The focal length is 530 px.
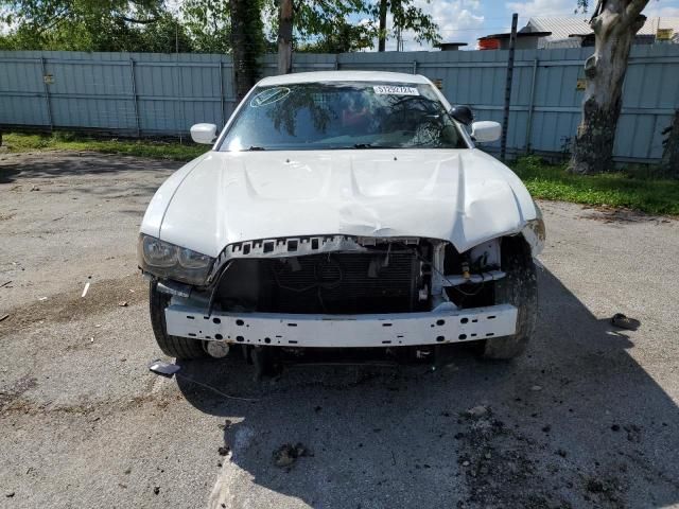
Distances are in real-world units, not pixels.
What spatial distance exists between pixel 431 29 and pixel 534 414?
20.1 metres

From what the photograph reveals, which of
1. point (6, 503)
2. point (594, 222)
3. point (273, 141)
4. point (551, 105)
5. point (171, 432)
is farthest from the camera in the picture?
point (551, 105)

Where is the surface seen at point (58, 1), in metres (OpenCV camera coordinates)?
(-8.77, -7.91, 16.70)

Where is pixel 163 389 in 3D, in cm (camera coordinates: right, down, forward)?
(-97, 75, 295)

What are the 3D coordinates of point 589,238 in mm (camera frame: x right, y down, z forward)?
(2713, -179, 5801)

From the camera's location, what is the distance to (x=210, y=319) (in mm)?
2412

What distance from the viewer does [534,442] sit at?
2.45 m

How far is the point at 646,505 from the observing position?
6.78 ft

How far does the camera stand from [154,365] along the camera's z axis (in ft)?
10.1

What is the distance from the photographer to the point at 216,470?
2.32 metres

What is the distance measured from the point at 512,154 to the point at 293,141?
9103mm

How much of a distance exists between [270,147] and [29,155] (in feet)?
36.9

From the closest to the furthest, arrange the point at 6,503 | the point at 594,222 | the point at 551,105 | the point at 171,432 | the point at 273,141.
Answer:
the point at 6,503, the point at 171,432, the point at 273,141, the point at 594,222, the point at 551,105

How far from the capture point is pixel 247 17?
12.8m

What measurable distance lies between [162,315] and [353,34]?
20094 millimetres

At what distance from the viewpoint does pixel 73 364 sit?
3.21 metres

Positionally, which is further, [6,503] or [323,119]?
[323,119]

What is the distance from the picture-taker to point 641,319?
12.3 feet

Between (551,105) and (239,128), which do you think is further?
(551,105)

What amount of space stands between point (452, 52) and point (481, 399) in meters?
10.5

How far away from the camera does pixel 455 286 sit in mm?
2580

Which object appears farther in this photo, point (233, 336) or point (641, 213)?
point (641, 213)

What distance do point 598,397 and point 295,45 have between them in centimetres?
1904
